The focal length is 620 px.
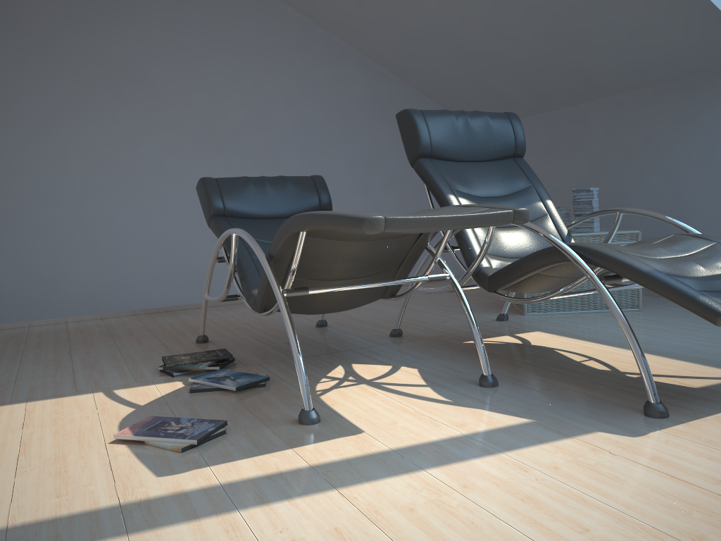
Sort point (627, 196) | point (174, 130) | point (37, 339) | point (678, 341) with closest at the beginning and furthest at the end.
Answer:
1. point (678, 341)
2. point (37, 339)
3. point (627, 196)
4. point (174, 130)

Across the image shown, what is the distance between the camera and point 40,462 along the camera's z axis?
6.20 feet

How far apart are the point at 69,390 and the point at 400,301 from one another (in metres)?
2.79

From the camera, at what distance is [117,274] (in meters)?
4.90

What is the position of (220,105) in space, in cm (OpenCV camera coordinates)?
(-116, -137, 518)

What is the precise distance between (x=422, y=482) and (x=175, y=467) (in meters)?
0.72

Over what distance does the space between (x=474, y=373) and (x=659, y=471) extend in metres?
1.09

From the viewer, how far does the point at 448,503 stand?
1.49 m

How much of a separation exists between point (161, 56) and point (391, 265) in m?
3.25

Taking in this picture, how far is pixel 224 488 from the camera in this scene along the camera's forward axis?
1.64m

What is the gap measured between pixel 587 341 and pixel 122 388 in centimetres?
223

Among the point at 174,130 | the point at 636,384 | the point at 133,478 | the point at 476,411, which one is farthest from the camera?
the point at 174,130

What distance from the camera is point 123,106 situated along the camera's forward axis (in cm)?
485

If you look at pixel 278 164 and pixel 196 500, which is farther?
pixel 278 164

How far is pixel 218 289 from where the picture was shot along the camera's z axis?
5255 millimetres

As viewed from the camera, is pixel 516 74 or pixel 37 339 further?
pixel 516 74

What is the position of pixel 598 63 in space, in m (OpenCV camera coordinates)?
(1.69, -1.47, 4.43)

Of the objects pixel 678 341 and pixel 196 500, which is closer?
pixel 196 500

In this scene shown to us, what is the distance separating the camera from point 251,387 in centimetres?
261

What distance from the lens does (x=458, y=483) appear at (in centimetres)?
159

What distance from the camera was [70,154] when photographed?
471 centimetres

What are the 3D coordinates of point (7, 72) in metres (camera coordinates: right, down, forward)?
(-2.54, -1.43, 4.50)

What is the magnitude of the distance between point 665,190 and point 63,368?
4024mm
